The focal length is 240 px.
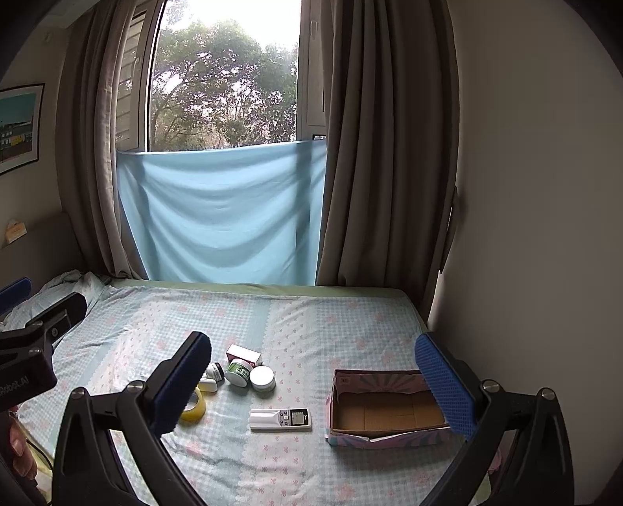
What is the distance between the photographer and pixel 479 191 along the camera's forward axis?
70.7 cm

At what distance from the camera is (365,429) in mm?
470

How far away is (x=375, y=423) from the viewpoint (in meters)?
0.48

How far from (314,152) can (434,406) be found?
3.593 feet

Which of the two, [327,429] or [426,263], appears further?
[426,263]

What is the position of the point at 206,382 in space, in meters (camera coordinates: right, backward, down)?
(-0.296, -0.559, 0.357)

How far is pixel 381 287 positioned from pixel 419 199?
1.475 ft

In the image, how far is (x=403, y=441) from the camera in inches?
15.37

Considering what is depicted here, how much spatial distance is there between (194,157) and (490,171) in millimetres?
1294

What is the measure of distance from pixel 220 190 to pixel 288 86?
61.7 centimetres

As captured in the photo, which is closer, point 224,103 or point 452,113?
point 452,113

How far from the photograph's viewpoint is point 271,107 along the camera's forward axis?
99.7cm

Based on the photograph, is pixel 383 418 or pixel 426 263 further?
pixel 426 263

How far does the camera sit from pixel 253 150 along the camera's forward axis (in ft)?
3.46

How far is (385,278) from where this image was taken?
1114 mm

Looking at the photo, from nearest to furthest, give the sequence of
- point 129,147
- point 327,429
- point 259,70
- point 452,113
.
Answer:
point 327,429
point 452,113
point 259,70
point 129,147

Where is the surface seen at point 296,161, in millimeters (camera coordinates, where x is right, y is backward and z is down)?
(-69, -1077, -430)

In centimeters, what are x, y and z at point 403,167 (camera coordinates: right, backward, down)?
(37.1, -88.6, -35.0)

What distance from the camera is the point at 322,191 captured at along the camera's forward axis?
1.13 meters

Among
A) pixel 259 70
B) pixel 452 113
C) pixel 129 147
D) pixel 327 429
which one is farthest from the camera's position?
pixel 129 147

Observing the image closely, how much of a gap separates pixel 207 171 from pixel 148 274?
2.656ft

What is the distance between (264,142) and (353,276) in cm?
76.3

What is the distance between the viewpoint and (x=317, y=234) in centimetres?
122.0
